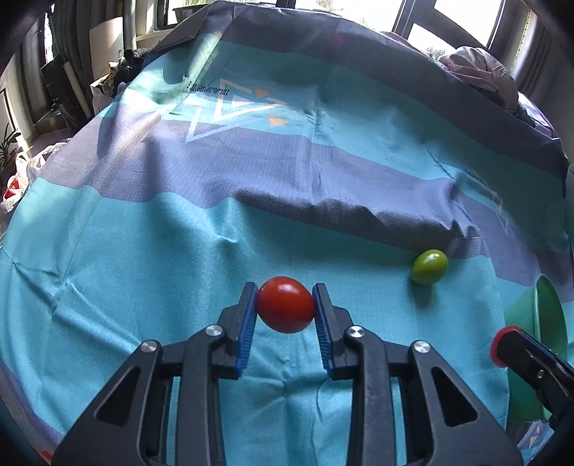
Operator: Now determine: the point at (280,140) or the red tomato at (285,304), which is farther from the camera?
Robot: point at (280,140)
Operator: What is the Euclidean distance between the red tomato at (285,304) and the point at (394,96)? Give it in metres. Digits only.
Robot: 0.479
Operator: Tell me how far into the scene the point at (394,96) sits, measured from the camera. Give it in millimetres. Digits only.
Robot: 364
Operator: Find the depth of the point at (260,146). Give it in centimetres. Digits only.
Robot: 25.9
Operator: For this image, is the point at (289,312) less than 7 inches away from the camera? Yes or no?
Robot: yes
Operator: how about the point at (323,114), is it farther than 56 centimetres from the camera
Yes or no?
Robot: no
